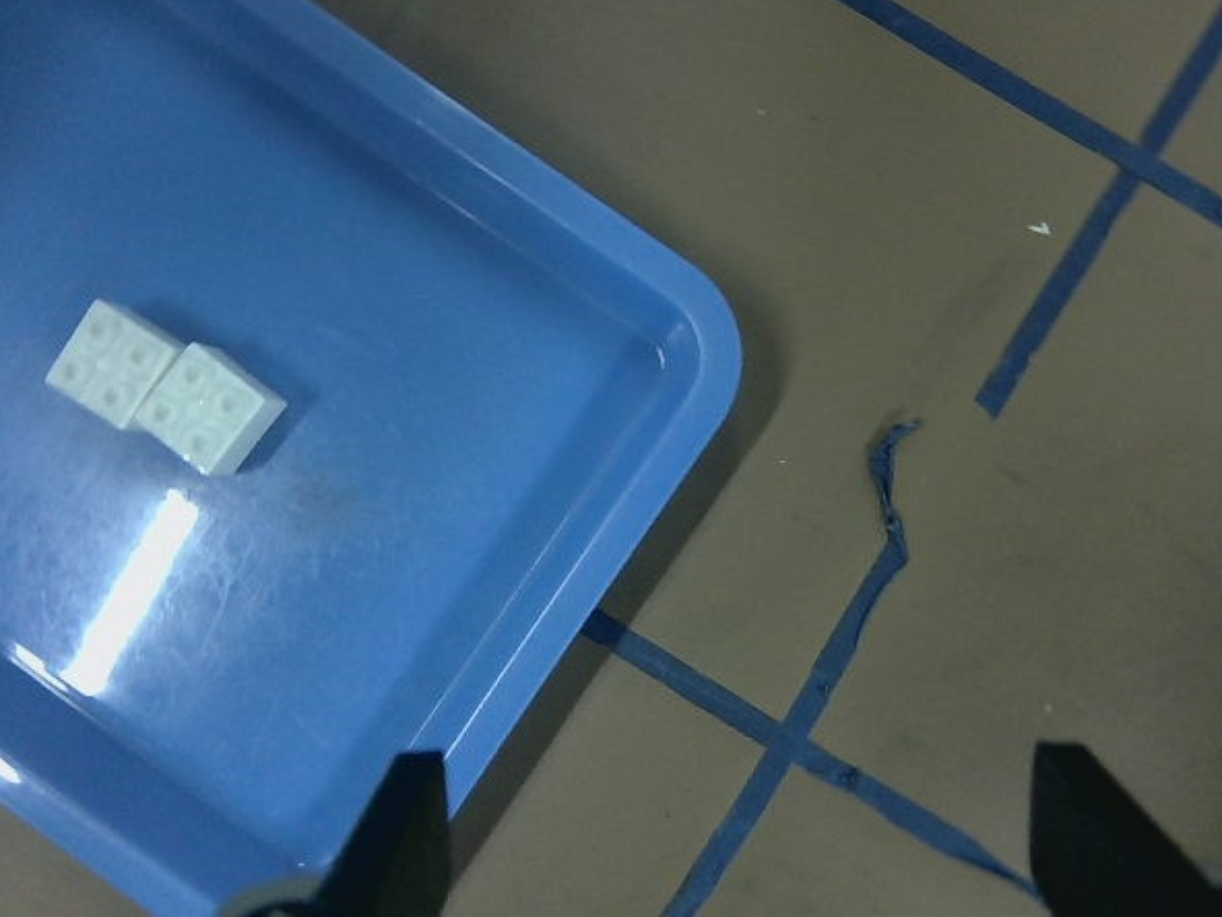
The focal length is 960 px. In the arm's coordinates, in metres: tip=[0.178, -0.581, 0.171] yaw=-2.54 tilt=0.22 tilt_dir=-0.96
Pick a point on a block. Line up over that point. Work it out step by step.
Block: pixel (114, 358)
Going straight down, the gripper lands at: (701, 643)
Error right in the picture ≈ -0.193 m
Error up in the picture ≈ 0.100 m
Picture right, in the arm's axes = (cos(yaw), sin(yaw)) = (cos(-2.54), sin(-2.54)) = (-0.824, -0.566)
Picture up, in the arm's axes = (-sin(yaw), cos(yaw)) = (0.566, -0.824)
Move = error right × picture right + error up × picture up = -0.193 × (-0.824, -0.566) + 0.100 × (0.566, -0.824) = (0.216, 0.027) m
Target = tip + move = (0.178, -0.581) + (0.216, 0.027) = (0.394, -0.554) m
Distance to move = √(0.216² + 0.027²) = 0.218 m
Lined up before the move (within 0.02 m)? 0.218 ≥ 0.02, so no
